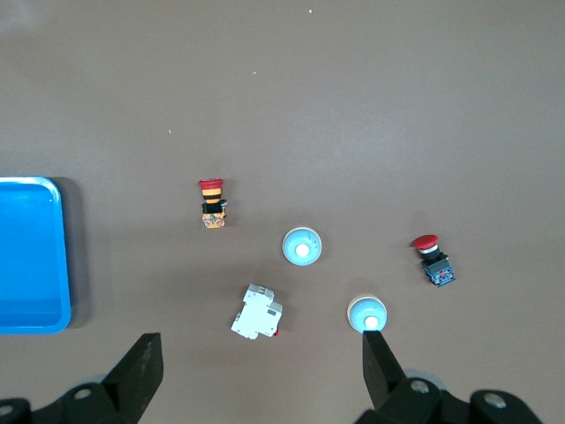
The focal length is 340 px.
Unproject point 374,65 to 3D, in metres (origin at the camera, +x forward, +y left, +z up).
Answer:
(0.534, -0.142, 0.232)

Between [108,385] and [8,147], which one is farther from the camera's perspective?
[8,147]

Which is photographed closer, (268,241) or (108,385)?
(108,385)

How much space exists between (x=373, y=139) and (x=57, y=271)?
0.580m

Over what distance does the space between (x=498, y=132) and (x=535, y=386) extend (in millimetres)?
435

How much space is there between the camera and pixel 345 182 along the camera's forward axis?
55.5 cm

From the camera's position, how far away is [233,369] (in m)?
0.597

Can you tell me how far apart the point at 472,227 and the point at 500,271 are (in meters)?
0.089

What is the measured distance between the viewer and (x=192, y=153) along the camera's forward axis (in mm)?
560

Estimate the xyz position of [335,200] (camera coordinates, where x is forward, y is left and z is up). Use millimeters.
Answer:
(559, -84, 20)

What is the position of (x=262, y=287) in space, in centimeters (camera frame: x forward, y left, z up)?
(57.3, 3.7, -12.4)

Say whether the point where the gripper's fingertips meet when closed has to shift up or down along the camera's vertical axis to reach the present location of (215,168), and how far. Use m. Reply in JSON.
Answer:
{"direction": "up", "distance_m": 0.134}

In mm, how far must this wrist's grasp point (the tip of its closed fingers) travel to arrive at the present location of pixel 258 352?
466

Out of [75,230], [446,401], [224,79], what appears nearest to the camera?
[446,401]

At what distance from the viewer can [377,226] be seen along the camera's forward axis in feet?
1.841

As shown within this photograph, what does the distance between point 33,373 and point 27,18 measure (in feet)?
1.996

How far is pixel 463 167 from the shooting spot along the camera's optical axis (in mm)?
544

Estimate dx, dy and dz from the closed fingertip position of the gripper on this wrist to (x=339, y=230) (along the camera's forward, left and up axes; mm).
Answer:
(401, -102, 31)

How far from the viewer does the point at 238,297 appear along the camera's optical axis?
1.912ft

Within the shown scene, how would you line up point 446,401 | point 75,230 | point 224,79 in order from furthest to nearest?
1. point 75,230
2. point 224,79
3. point 446,401

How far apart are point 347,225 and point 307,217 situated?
2.62 inches

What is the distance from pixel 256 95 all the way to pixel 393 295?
398mm

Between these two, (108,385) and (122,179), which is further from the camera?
(122,179)

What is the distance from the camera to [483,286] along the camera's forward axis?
56.4cm

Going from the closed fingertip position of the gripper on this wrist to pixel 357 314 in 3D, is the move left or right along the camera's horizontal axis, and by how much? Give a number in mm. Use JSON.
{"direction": "right", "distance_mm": 129}

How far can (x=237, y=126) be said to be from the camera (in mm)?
552

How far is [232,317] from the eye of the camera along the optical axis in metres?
0.587
